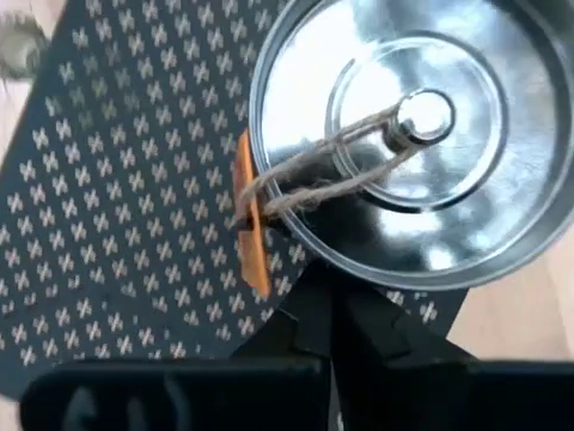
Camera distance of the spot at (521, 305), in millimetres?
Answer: 302 millimetres
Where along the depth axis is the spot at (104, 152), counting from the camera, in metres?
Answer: 0.177 metres
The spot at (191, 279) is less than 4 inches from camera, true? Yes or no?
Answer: no
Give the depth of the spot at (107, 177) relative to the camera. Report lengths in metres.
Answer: 0.177 metres
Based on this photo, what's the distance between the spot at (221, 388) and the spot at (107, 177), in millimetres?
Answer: 166 millimetres
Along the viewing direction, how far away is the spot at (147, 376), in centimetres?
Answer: 3.4 centimetres
